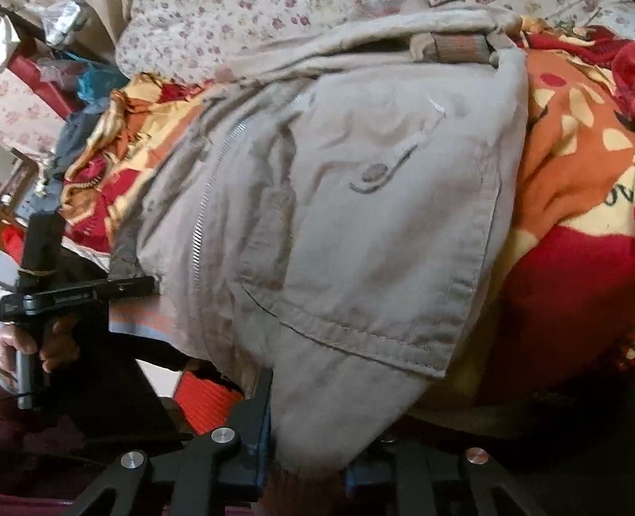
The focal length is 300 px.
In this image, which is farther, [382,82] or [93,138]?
[93,138]

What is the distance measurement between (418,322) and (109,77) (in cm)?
142.4

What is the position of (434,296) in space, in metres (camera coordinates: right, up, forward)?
(0.033, -0.010, 0.078)

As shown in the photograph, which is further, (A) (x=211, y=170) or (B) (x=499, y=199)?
(A) (x=211, y=170)

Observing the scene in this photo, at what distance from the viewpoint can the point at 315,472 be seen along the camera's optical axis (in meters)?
0.07

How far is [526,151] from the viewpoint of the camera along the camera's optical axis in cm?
12.3

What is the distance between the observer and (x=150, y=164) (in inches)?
16.69

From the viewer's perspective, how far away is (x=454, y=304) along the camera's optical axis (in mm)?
75

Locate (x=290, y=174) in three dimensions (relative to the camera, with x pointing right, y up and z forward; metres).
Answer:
(-0.017, 0.055, 0.190)

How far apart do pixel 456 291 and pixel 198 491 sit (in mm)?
83

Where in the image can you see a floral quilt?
(293, 1)

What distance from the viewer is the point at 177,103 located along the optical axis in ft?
2.12

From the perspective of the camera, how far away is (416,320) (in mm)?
77

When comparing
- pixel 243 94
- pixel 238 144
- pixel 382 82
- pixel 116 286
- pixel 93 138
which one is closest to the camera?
pixel 382 82

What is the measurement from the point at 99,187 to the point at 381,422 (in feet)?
2.52

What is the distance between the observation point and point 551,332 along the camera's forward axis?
89 mm

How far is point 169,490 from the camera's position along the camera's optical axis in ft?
0.17

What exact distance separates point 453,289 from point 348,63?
0.840 feet
